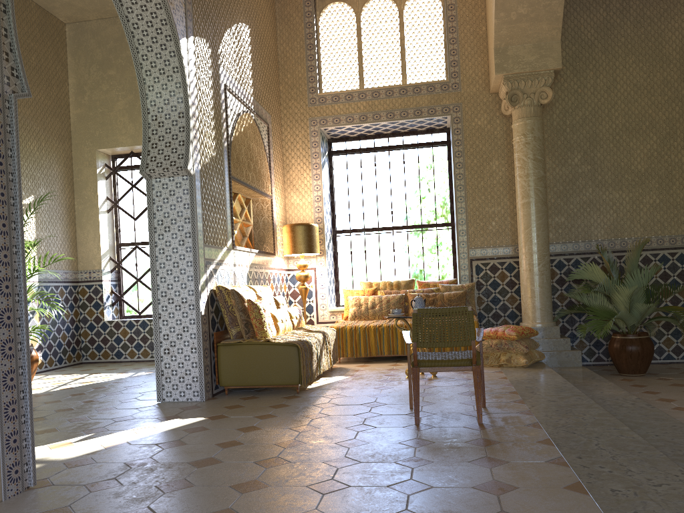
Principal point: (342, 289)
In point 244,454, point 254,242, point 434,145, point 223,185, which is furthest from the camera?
point 434,145

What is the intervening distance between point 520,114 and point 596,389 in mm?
5553

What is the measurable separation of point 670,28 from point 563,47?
2.04 meters

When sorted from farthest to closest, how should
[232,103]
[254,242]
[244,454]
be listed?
[254,242] > [232,103] > [244,454]

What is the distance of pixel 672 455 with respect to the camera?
5.29m

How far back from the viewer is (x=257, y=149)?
36.5 feet

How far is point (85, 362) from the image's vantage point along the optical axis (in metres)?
13.8

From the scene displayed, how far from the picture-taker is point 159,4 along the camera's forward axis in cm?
755

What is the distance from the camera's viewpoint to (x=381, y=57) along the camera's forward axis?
13.0m

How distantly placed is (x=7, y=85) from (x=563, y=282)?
10.4 m

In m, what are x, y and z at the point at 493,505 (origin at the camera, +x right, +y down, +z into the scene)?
(0.98, 1.39, 3.82)

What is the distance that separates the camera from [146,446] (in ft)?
19.0

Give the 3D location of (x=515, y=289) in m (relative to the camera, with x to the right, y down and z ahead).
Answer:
(3.59, 0.00, 12.24)

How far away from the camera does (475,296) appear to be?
40.6 feet

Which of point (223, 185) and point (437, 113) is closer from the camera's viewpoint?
point (223, 185)

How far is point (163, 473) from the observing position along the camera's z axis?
4.89 metres

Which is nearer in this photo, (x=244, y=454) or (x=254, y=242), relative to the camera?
(x=244, y=454)

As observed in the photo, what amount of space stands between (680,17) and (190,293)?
10901 millimetres

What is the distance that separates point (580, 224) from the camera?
473 inches

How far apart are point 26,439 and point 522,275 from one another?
9.19 meters

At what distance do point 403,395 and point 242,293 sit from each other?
2.77m

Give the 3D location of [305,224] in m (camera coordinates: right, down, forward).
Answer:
(-0.73, -1.30, 11.84)

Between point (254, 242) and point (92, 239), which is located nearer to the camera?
point (254, 242)
